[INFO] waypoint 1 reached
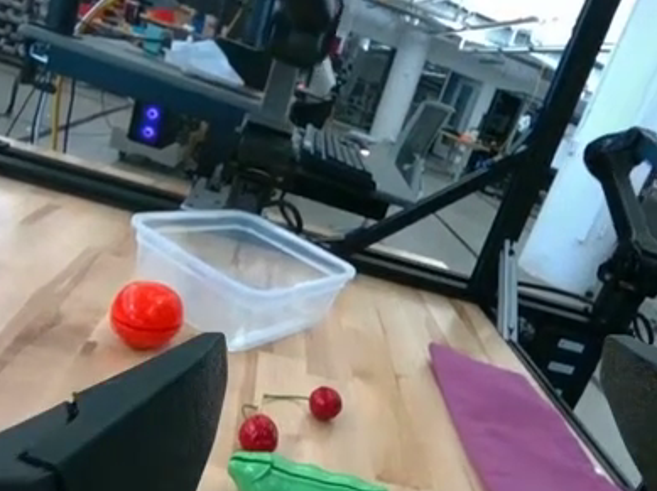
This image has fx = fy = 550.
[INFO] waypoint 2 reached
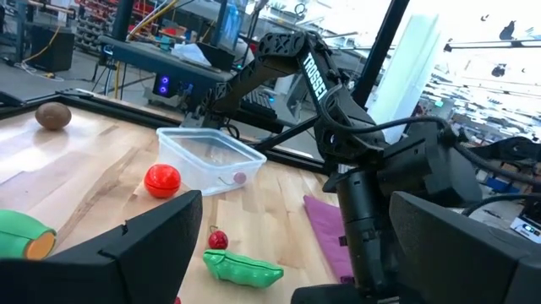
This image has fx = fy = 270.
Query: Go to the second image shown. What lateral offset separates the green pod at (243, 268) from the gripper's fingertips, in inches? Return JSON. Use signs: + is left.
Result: {"left_in": 1.8}
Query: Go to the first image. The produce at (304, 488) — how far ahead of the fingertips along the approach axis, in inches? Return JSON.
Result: {"estimate_in": 6.1}
